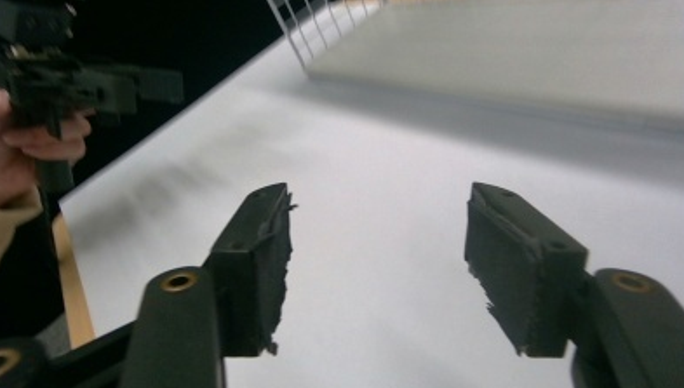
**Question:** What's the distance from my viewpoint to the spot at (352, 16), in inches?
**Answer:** Approx. 20.2in.

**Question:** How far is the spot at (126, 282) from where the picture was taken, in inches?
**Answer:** Approx. 12.6in.

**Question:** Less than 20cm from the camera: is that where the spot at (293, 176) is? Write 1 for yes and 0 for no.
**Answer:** 0

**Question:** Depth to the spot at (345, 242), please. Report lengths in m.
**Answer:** Approx. 0.250m.

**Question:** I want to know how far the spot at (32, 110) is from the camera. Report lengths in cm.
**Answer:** Approx. 28.6cm.

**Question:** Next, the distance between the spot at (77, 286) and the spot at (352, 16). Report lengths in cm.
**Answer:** Approx. 45.2cm.

